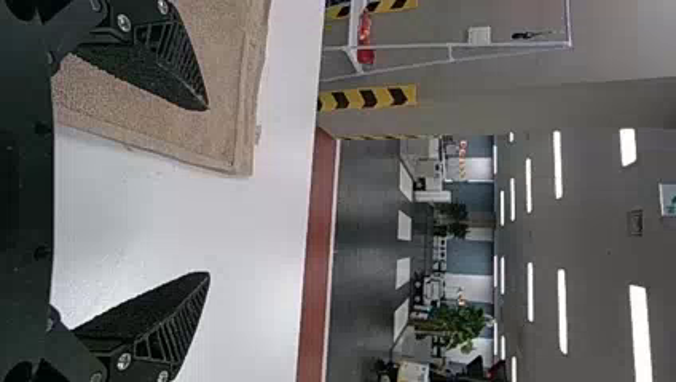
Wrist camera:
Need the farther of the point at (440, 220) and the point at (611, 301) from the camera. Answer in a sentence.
The point at (440, 220) is further away.
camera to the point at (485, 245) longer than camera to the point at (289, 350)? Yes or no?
yes
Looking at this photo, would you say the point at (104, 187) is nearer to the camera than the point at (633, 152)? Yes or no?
yes
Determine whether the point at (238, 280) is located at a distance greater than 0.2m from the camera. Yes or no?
yes
